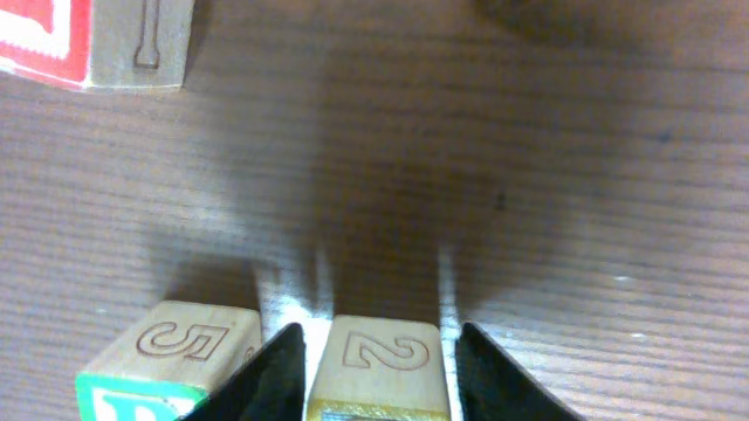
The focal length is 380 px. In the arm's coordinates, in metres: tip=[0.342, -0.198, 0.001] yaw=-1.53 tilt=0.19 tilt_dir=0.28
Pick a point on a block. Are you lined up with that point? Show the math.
Block: at (380, 372)
Spot straight below the gripper: (373, 345)
Offset right in the picture ≈ 0.002 m
Offset up in the picture ≈ 0.001 m
Picture right, in the arm's axes = (cos(yaw), sin(yaw)) = (cos(-1.53), sin(-1.53)) = (0.041, -0.999)
Picture up, in the arm's axes = (-sin(yaw), cos(yaw)) = (0.999, 0.041)
Move = offset right * picture right + offset up * picture up = 0.002 * (0.041, -0.999) + 0.001 * (0.999, 0.041) = (0.001, -0.002) m
New position = tip + move = (0.342, -0.198) + (0.001, -0.002) = (0.343, -0.200) m
Distance to move = sqrt(0.001^2 + (-0.002)^2) = 0.002 m
Lined up (within 0.02 m)? 0.002 < 0.02, so yes
